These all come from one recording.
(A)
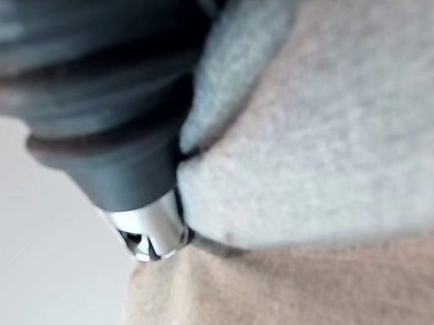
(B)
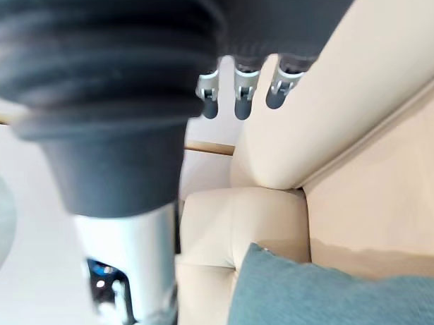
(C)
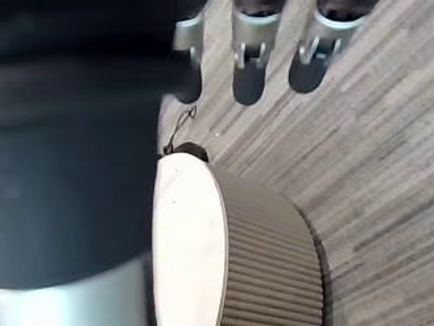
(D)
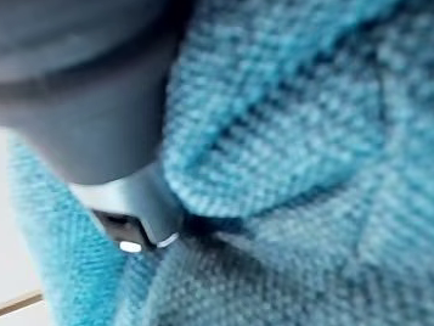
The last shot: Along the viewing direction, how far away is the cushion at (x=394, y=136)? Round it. 2 inches
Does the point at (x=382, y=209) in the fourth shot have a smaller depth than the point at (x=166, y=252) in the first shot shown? Yep
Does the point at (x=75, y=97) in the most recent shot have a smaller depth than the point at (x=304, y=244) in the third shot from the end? Yep
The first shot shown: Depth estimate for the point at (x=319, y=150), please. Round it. 2 inches
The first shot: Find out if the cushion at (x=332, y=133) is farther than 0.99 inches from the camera Yep
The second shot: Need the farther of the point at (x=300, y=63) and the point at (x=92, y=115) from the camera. The point at (x=300, y=63)
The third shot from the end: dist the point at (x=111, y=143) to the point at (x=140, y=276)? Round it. 2 inches
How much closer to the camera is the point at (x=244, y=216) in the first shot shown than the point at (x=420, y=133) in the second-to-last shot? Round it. 26 inches
